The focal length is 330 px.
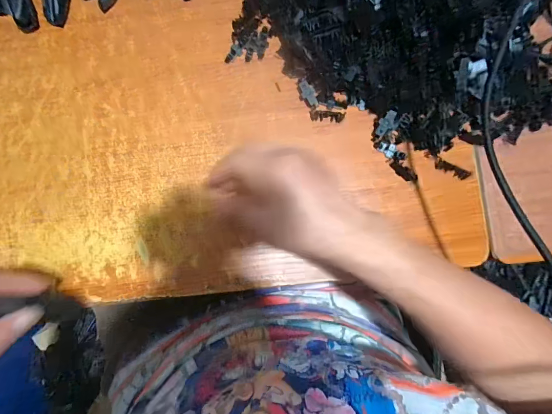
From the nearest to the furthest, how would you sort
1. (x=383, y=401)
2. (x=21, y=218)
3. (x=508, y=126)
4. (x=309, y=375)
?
1. (x=383, y=401)
2. (x=309, y=375)
3. (x=21, y=218)
4. (x=508, y=126)

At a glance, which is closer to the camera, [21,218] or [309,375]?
[309,375]

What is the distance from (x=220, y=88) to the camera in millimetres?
351

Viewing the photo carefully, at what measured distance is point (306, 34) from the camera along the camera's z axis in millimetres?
331

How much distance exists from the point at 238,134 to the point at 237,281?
0.15m

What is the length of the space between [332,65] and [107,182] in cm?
26.1

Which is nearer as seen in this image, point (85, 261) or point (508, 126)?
point (85, 261)

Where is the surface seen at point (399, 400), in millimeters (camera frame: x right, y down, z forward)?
(79, 126, 222)

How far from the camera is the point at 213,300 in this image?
0.42 metres

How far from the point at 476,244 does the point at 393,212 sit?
89mm

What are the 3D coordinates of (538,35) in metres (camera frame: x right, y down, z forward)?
(0.275, -0.182, 0.385)

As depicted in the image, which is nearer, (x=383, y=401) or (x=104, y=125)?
(x=383, y=401)

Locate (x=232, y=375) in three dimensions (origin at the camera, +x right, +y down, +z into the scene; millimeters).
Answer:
(-39, 143, 274)

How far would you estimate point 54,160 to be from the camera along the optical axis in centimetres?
32.7

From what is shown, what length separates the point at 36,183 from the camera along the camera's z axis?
32.5 centimetres

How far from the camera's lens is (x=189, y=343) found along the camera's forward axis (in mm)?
368

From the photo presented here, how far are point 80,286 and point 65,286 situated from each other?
1.5 centimetres

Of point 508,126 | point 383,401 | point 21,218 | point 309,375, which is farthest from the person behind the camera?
point 508,126

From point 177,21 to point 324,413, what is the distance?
394 millimetres

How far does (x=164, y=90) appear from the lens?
1.132 ft

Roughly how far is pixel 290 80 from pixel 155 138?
15.9cm

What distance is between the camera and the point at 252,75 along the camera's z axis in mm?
356

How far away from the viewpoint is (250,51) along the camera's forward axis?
14.00 inches
